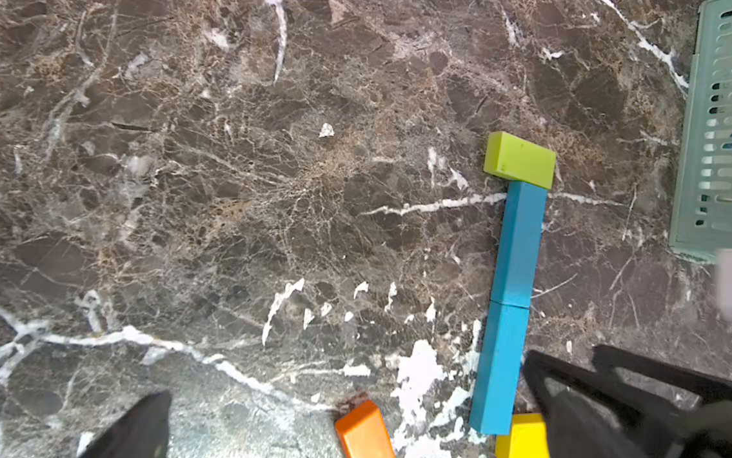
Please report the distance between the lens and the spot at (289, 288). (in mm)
278 millimetres
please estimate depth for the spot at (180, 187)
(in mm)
243 millimetres
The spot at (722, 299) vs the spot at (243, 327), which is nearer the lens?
the spot at (722, 299)
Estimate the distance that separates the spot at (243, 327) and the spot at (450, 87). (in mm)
213 millimetres
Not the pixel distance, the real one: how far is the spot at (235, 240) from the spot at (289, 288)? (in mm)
45 millimetres
